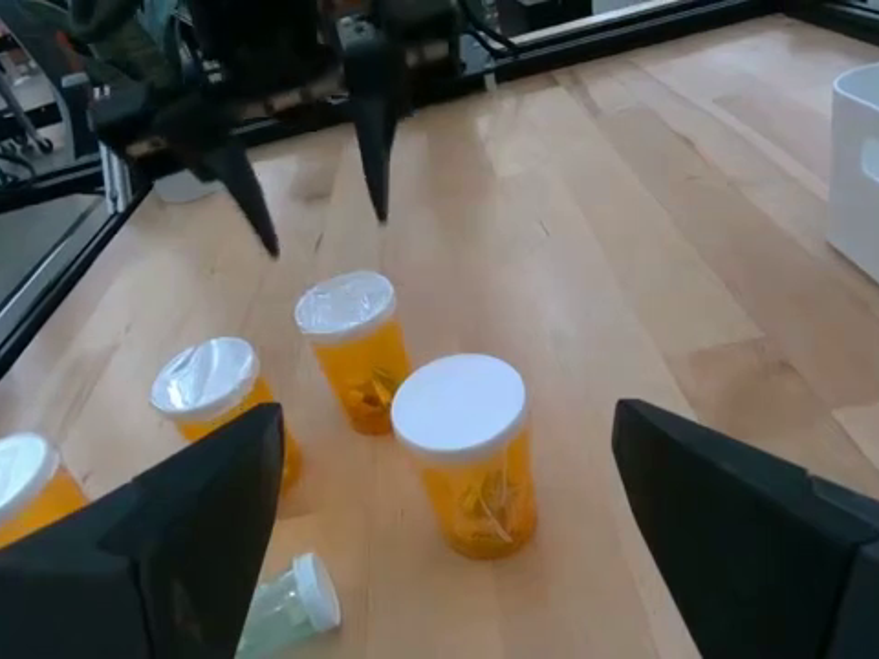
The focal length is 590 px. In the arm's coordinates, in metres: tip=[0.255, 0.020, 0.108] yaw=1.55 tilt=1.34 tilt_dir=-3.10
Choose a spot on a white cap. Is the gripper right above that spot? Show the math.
White cap: at (460, 401)
Spot straight below the gripper: below the picture
Gap right in the picture ≈ -0.005 m
Gap up in the picture ≈ 0.066 m
Picture right, in the arm's axes = (cos(yaw), sin(yaw)) = (cos(1.55), sin(1.55)) = (0.021, 1.000)
Picture up, in the arm's axes = (-sin(yaw), cos(yaw)) = (-1.000, 0.021)
Move = gap right × picture right + gap up × picture up = -0.005 × (0.021, 1.000) + 0.066 × (-1.000, 0.021) = (-0.066, -0.004) m
New position = tip + move = (0.255, 0.020) + (-0.066, -0.004) = (0.189, 0.016) m
Length of the move = √((-0.066)² + (-0.004)²) = 0.066 m
Lined up (within 0.02 m)? 0.066 ≥ 0.02, so no
